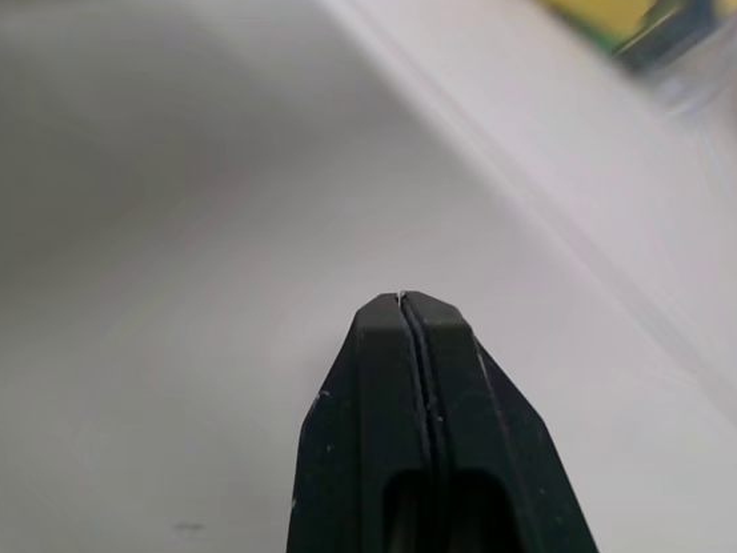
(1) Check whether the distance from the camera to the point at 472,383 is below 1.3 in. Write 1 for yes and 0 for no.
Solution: 0
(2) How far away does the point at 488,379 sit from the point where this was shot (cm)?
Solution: 7.0 cm, roughly.
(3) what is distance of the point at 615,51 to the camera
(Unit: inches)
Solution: About 13.7 in from the camera.
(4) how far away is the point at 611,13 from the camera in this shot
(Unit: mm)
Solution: Close to 336 mm.
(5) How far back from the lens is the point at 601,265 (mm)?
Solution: 232 mm or so.
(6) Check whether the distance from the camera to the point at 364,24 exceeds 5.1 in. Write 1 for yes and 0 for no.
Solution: 1
